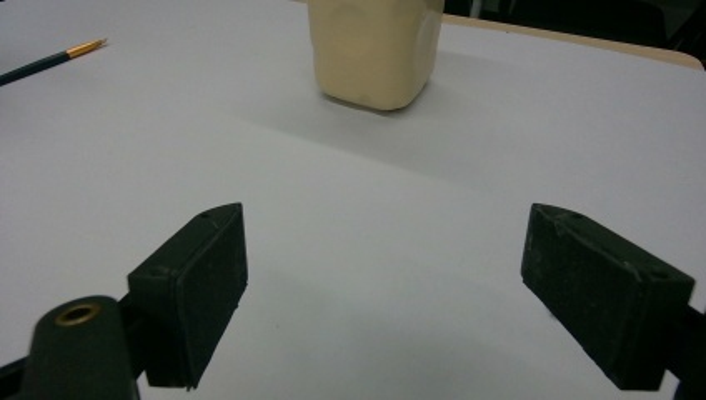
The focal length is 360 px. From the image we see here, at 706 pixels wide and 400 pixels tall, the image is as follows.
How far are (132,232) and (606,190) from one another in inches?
11.15

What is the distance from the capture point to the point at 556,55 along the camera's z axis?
34.8 cm

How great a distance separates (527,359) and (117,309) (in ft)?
0.510

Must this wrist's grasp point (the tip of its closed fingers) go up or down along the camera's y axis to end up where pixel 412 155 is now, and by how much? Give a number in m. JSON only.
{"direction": "up", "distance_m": 0.036}

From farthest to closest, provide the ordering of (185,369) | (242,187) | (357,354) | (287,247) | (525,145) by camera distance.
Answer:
(525,145), (242,187), (287,247), (357,354), (185,369)

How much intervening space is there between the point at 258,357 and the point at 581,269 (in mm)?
130

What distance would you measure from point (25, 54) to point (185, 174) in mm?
288

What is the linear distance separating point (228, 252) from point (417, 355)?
106mm

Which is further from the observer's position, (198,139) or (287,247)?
(198,139)

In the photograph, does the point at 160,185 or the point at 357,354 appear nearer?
the point at 357,354

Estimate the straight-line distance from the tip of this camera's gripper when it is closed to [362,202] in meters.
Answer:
0.105

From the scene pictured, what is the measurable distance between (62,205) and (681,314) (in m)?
0.282

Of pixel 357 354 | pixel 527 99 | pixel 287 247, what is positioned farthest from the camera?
pixel 527 99

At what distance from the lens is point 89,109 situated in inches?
11.56

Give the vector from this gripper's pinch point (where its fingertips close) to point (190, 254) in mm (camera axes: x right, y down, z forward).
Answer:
(-40, 4, -43)

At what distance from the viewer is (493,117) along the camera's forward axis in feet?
0.910

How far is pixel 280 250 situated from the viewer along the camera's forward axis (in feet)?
0.636

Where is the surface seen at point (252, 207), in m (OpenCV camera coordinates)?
(-0.060, 0.005, 0.216)

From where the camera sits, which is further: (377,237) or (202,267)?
(377,237)

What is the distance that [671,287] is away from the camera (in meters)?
0.064

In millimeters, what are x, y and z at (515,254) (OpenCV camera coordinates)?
(86, 29, 191)

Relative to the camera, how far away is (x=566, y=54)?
0.350 m

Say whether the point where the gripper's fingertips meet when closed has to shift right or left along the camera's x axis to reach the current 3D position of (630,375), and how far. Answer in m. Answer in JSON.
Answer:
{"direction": "right", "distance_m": 0.045}

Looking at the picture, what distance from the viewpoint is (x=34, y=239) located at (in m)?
0.201

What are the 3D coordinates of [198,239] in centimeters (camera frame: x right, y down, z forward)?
(-3.2, 0.8, 7.5)

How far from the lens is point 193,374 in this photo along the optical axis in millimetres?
69

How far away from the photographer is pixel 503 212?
211 millimetres
